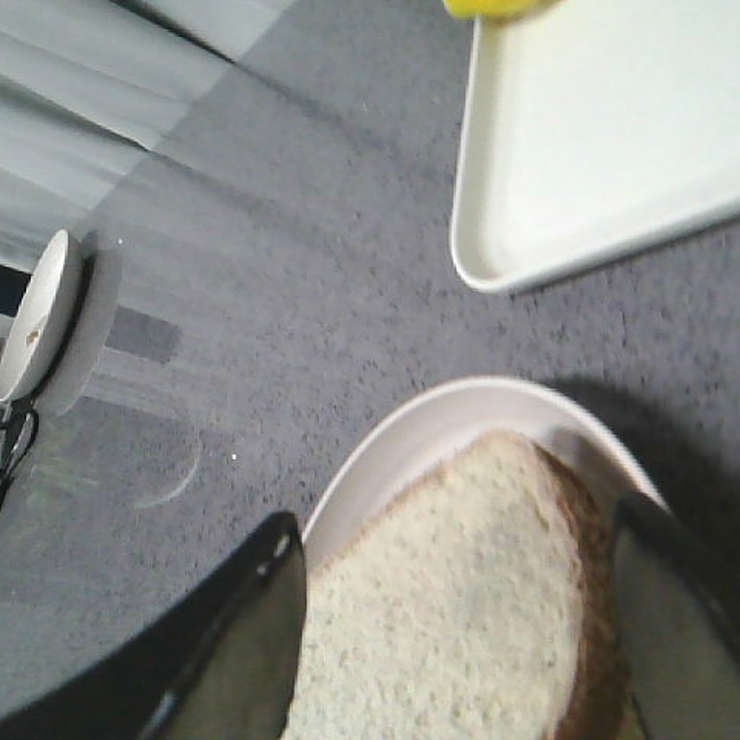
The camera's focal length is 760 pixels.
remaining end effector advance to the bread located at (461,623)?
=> 49 mm
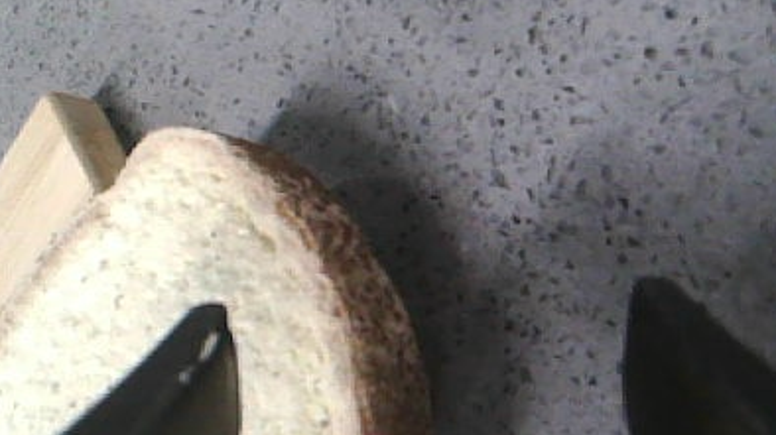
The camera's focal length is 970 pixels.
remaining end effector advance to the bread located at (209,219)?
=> 63 mm
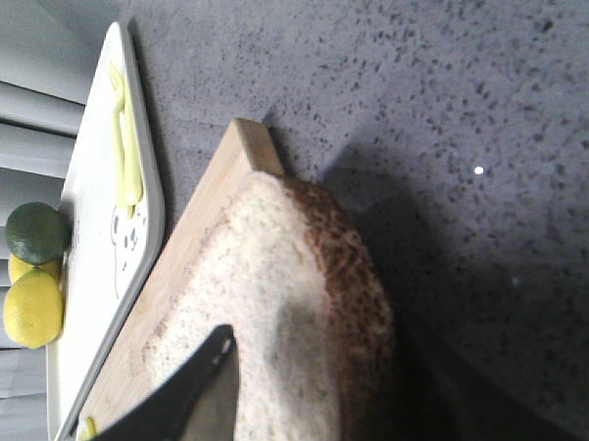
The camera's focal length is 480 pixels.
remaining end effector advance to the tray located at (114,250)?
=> 229 mm
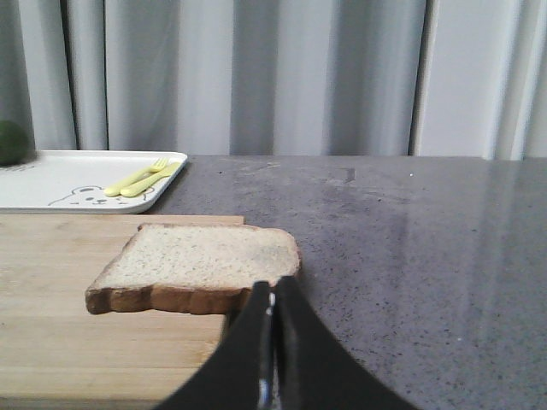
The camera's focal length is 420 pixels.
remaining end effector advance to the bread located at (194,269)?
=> 161 mm
